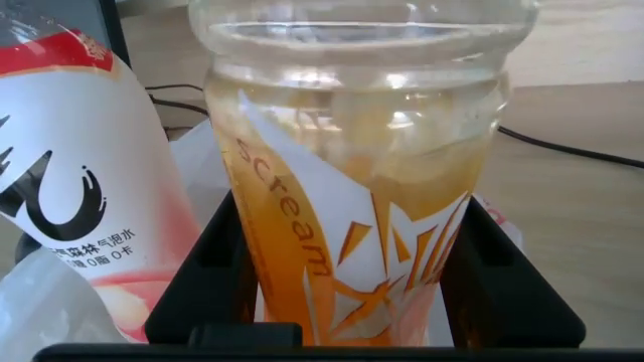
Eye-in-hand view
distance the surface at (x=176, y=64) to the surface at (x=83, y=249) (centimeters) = 44
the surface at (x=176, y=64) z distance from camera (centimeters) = 49
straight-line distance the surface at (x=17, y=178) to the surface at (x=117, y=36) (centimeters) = 19
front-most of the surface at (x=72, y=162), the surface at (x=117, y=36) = surface at (x=72, y=162)
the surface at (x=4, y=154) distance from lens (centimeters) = 10
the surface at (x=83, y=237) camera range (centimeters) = 12
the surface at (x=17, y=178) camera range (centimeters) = 10
